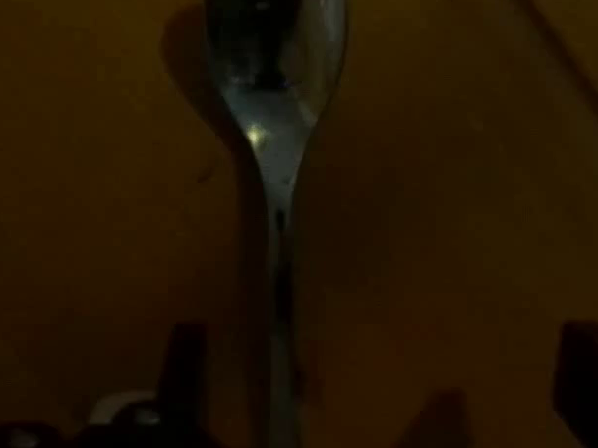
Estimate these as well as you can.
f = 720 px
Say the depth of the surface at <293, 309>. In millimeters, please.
The camera is 185 mm from the surface at <293, 309>.
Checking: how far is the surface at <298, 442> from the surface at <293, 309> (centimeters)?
approx 3.6 cm
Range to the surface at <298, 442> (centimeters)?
18.8 cm or so.
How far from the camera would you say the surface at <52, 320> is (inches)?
7.2 in or so.
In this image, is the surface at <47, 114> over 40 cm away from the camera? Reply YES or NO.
NO.
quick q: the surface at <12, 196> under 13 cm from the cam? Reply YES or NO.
NO.
